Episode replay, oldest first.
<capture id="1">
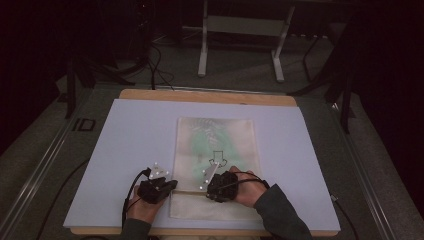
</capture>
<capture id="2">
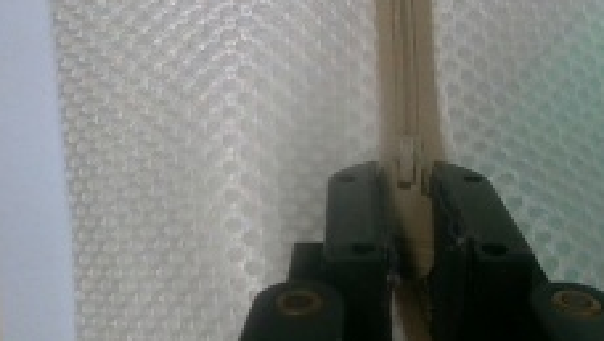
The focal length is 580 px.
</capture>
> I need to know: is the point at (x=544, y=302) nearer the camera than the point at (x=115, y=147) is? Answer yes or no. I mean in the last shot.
Yes.
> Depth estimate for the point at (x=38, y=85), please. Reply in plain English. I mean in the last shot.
Seen from the camera, the point at (x=38, y=85) lies at a depth of 14.1 cm.
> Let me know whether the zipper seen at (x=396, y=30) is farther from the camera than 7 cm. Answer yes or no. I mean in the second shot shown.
Yes.
